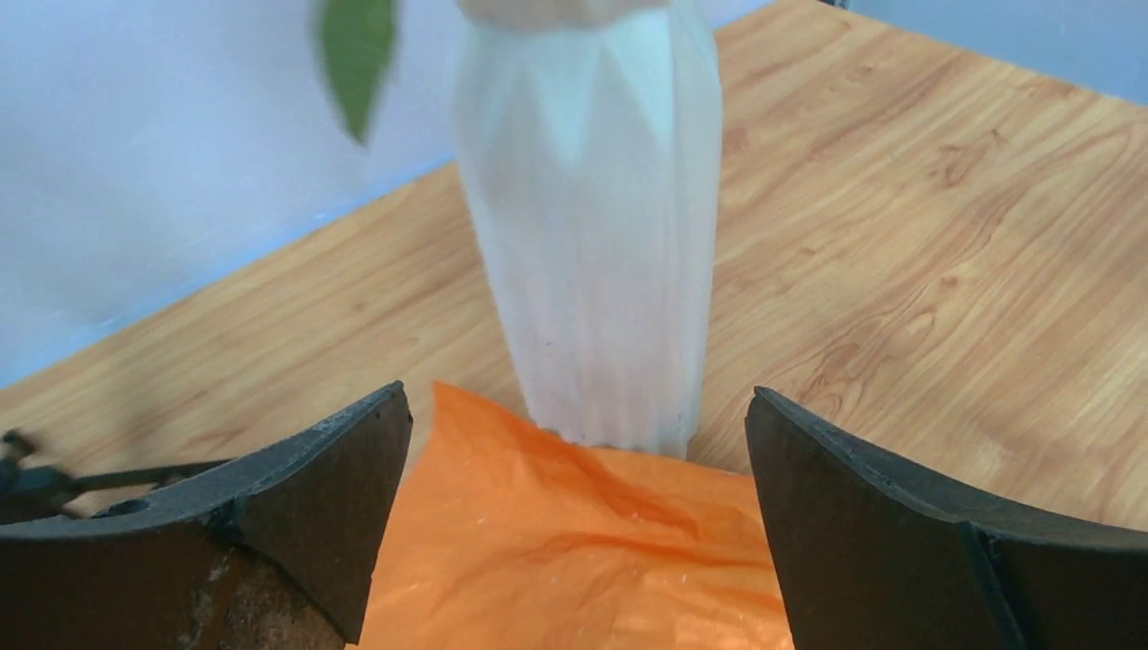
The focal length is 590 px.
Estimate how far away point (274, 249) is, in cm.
42.7
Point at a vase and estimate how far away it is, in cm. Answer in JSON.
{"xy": [588, 81], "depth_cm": 13.7}
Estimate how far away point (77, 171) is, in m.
0.34
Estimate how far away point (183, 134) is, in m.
0.36
